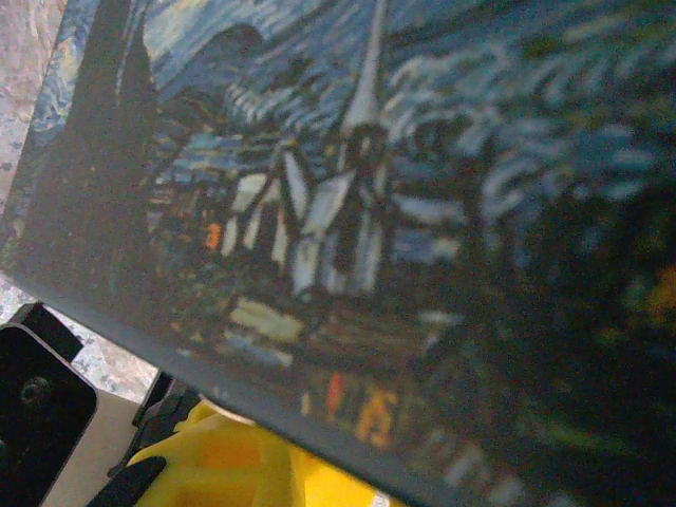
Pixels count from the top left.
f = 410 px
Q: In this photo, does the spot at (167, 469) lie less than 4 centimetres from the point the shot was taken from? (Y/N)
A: N
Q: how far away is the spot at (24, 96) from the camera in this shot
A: ~42.6 centimetres
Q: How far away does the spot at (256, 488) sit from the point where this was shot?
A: ~5.9 centimetres
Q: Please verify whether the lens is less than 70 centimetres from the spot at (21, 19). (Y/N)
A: Y
